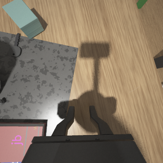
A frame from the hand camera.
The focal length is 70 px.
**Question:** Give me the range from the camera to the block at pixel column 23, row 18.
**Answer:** about 122 mm

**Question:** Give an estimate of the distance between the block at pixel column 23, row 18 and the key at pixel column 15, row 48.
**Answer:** about 59 mm

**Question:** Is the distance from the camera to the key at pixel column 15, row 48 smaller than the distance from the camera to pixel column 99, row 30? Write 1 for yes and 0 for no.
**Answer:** 1

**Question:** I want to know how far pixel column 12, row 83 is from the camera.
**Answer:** about 136 mm

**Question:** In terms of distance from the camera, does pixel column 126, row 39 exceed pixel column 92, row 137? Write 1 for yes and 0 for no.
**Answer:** 1

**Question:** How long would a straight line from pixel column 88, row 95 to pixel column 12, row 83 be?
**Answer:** about 158 mm

